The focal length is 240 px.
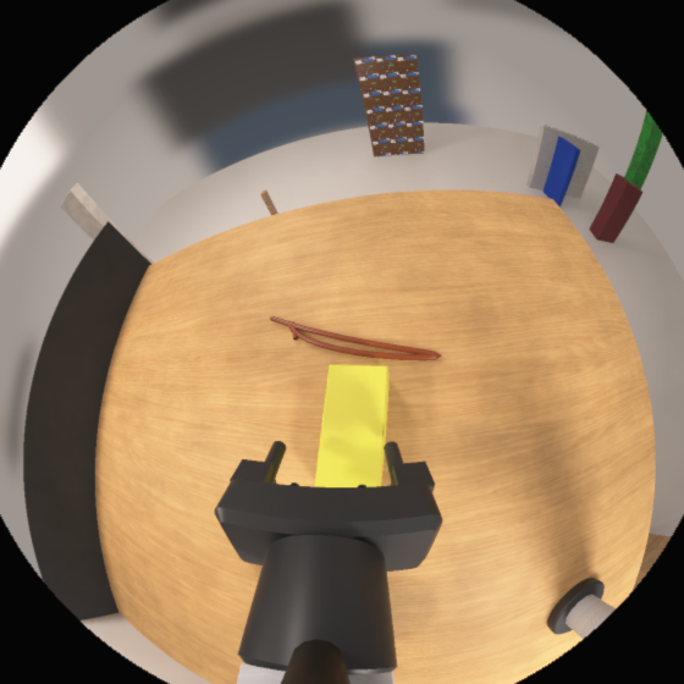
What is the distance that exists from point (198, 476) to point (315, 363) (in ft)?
0.737

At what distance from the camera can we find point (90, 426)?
0.302m

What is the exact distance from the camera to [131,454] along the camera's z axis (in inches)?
10.79

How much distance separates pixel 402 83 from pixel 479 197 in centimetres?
248.2

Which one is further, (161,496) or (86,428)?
(86,428)

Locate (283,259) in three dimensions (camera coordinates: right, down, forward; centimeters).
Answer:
(-9.4, -13.3, 36.2)

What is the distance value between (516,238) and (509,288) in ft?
0.382

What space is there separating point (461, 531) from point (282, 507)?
20.1 centimetres

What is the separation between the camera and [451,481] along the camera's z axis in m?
0.188

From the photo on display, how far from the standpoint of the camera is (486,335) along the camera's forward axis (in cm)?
24.1

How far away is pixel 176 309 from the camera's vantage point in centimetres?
38.4

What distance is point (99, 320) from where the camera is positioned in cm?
36.2

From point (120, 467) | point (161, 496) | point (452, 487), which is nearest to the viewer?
point (452, 487)

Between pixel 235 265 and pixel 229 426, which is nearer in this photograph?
pixel 229 426

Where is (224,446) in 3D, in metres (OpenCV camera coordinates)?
(-0.147, 0.130, 0.252)

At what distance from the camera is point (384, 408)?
19.3cm

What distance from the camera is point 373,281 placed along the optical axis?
11.99 inches
